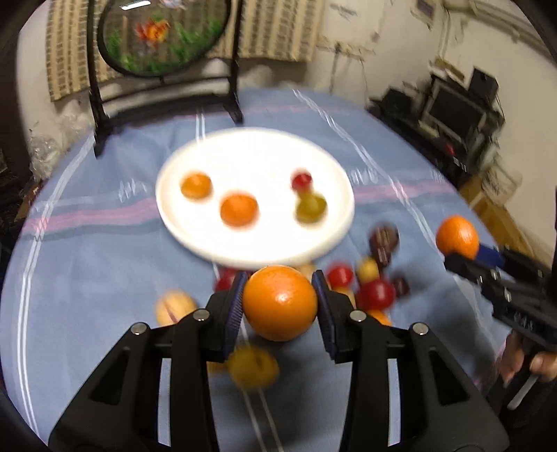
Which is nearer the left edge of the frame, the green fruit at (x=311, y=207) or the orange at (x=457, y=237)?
The green fruit
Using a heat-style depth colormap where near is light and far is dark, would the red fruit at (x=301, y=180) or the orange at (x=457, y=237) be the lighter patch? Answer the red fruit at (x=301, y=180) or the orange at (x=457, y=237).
The orange
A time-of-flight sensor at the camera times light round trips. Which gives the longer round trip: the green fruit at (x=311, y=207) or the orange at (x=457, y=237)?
The green fruit
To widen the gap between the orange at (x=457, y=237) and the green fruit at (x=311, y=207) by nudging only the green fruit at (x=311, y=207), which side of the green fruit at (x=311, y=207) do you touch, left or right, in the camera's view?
Right
